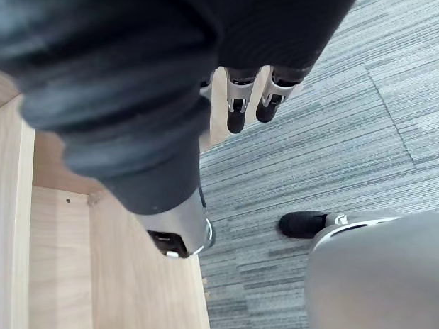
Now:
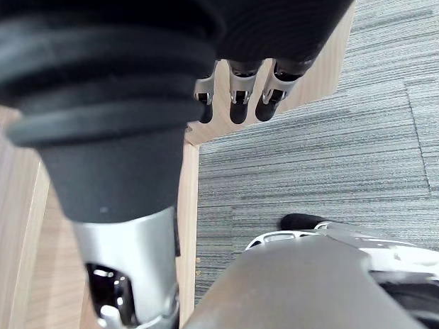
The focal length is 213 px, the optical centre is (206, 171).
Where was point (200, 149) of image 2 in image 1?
hidden
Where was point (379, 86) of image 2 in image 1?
[342, 75]
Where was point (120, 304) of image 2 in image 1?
moved
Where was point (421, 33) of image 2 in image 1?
[370, 18]
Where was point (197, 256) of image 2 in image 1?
[203, 277]
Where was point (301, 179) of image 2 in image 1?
[288, 178]
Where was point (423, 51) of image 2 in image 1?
[375, 34]
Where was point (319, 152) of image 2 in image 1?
[300, 148]
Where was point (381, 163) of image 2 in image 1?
[361, 147]
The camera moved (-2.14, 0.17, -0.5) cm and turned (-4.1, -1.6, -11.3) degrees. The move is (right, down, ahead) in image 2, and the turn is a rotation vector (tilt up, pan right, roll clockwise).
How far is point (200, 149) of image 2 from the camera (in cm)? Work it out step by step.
Match in image 1: hidden, so can't triangulate
Depth by eye ≈ 75.7 cm
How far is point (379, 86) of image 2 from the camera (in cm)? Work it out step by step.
Match in image 1: (342, 75)
Lens distortion: small
Corrected for the turn = (342, 75) rotated by (4.1, 1.6, 11.3) degrees = (374, 85)
Parallax in x = 374 - 379 = -5 px, too small to triangulate
Depth by eye ≈ 58.9 cm
